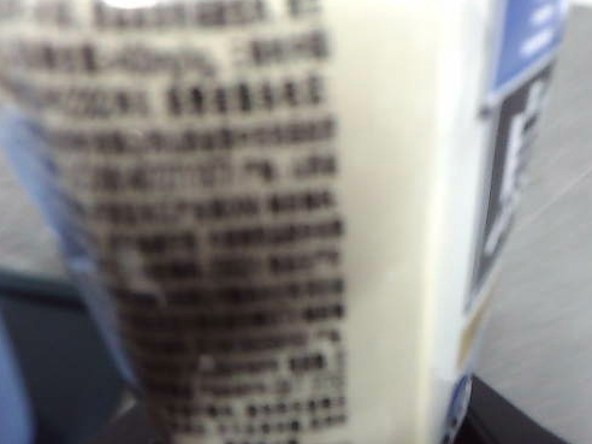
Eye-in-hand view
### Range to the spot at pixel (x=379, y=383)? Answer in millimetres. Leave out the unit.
66

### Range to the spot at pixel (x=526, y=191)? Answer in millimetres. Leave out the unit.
356

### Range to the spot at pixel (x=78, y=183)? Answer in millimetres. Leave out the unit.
56

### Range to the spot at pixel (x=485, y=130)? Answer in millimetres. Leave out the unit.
58

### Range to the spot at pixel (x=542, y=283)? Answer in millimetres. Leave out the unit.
304

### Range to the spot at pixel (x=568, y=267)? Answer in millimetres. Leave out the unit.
313

